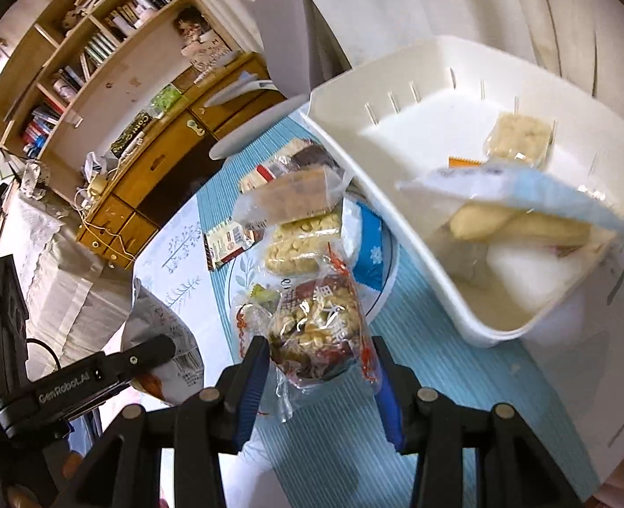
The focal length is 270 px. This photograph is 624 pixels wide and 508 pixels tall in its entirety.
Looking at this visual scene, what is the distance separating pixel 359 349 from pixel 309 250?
15.2 centimetres

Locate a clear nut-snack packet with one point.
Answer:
(321, 321)

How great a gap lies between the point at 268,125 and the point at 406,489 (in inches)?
22.14

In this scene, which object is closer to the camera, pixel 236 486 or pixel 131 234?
pixel 236 486

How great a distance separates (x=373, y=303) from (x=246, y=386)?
162 millimetres

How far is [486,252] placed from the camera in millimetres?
189

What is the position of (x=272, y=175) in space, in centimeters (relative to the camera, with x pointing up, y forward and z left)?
(9.9, 32.7, 5.0)

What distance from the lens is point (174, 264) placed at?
404 millimetres

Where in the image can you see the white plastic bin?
[485, 113]

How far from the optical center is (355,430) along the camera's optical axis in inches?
6.82

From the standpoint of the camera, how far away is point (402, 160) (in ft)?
0.921

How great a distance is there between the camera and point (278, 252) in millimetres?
262

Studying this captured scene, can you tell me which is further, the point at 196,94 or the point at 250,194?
the point at 196,94

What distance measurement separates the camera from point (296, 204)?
0.237 meters

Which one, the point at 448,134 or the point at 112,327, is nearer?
the point at 448,134

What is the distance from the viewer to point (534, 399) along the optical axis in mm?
121

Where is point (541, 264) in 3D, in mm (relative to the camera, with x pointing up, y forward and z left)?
(-5, 161, -186)

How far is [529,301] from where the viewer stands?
6.09 inches

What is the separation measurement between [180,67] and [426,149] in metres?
1.496
